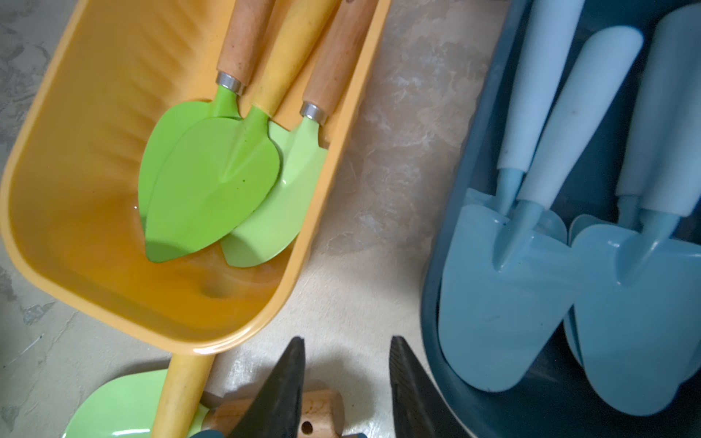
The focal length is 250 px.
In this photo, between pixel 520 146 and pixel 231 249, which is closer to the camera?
pixel 520 146

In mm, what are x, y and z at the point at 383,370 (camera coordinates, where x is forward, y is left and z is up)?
(162, -25, -94)

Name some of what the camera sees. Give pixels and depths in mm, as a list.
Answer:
- wooden handle [318, 413]: 135 mm
- dark blue box [431, 288]: 101 mm

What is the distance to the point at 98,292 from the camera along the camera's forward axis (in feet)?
0.399

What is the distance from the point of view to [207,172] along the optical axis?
16.7 cm

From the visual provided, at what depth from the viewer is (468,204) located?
15.6cm

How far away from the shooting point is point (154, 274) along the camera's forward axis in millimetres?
149

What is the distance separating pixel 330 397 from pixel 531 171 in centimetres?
17.2

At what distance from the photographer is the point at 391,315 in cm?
16.6

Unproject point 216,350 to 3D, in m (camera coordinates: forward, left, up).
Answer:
(0.107, 0.057, -0.054)

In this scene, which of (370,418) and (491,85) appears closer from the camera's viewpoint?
(491,85)

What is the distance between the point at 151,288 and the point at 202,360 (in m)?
0.052

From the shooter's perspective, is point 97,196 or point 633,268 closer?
point 633,268

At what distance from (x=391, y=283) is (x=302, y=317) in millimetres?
65

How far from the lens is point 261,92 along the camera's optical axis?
17.1 cm

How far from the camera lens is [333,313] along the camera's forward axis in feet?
0.555

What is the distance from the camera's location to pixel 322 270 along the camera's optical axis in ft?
0.567

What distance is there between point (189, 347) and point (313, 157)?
0.396ft
